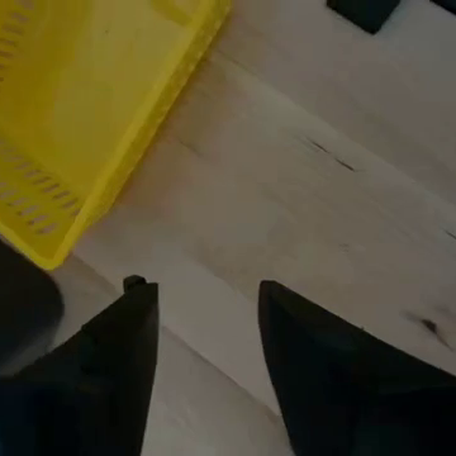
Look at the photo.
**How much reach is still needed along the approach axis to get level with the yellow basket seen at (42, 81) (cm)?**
Around 14.7 cm forward.

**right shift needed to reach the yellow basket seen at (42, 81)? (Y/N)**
N

